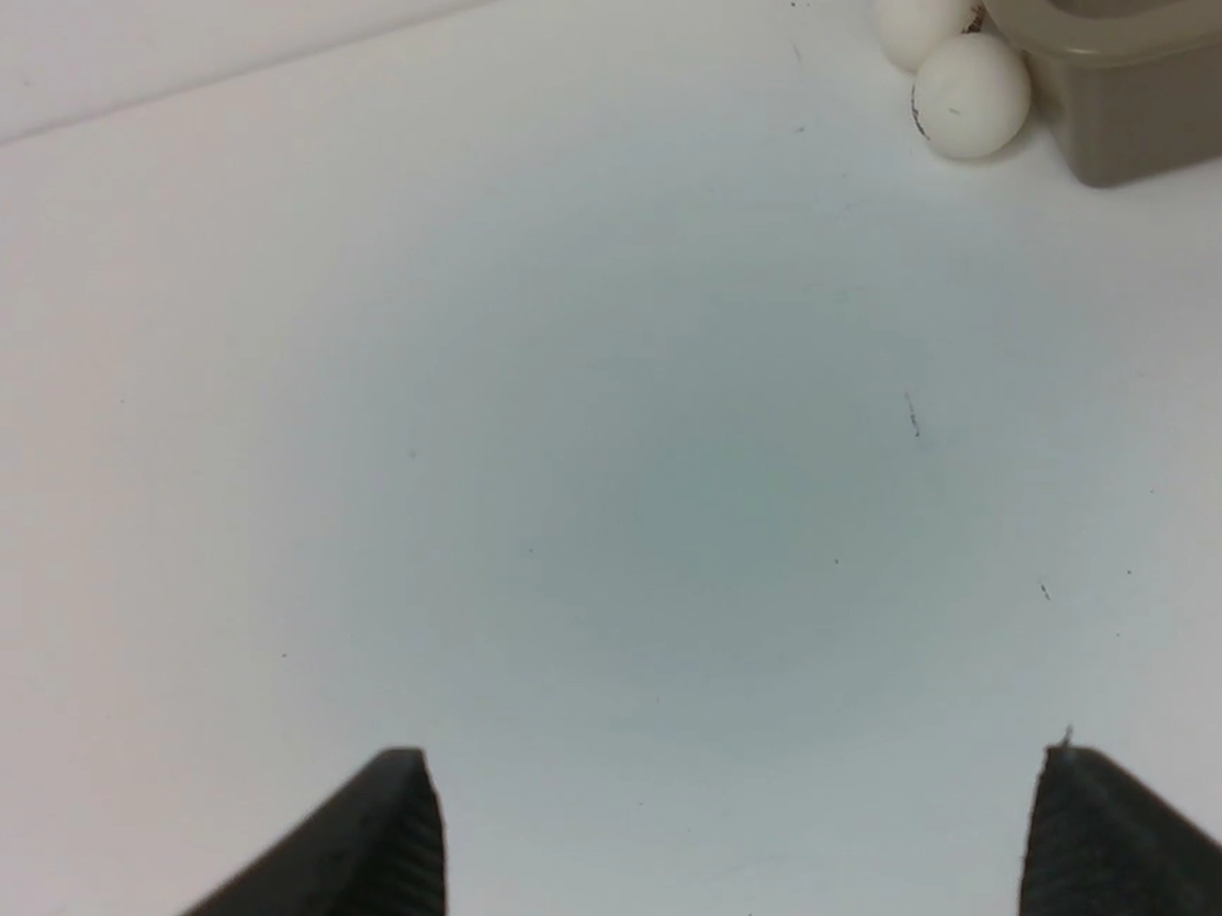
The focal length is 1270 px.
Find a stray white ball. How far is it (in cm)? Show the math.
Position in the image: (971, 90)
Endpoints: (912, 96), (1029, 96)
Apparent span = 1029 - 912 = 117 px
Physical span ≈ 3.8 cm
Depth = focal length · physical span / apparent span = 1270 · 3.8 / 117 = 41.2 cm
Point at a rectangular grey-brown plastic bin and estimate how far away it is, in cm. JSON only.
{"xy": [1179, 79], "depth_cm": 36.8}
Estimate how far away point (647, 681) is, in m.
0.367
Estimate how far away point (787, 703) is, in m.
0.356
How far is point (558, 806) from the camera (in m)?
0.352
